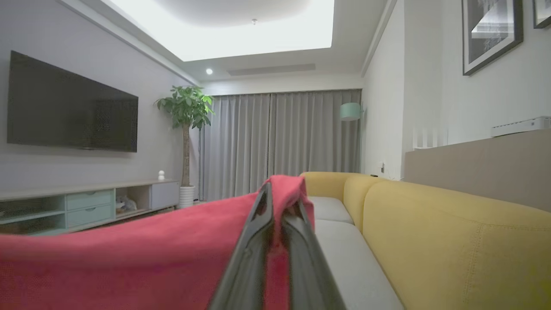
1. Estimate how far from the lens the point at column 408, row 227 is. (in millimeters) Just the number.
729
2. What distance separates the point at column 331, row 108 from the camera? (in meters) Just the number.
3.644
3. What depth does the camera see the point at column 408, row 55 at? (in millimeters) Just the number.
1608
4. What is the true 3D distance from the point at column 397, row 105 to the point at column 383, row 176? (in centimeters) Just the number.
70.3
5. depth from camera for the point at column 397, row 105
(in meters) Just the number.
1.774
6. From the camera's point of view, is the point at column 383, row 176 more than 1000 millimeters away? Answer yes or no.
yes
